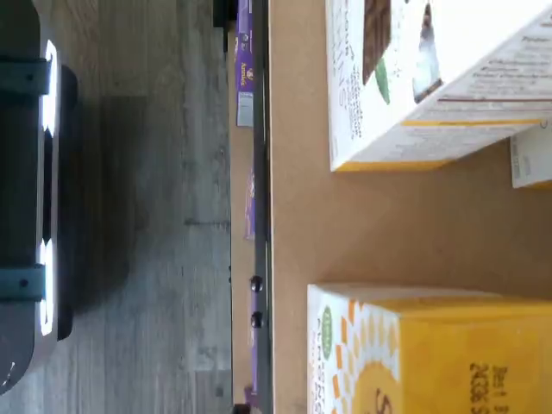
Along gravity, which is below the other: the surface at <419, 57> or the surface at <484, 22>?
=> The surface at <419, 57>
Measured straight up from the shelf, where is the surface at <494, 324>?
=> About 13.2 cm
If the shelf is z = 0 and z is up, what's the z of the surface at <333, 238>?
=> About 0.0 cm
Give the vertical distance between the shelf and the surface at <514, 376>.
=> About 13.2 cm
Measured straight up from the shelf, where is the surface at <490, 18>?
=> About 15.4 cm
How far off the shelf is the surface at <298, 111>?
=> About 0.0 cm
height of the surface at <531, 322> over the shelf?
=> About 13.1 cm
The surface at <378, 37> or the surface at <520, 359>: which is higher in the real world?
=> The surface at <520, 359>
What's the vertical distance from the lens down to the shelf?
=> About 24.9 cm
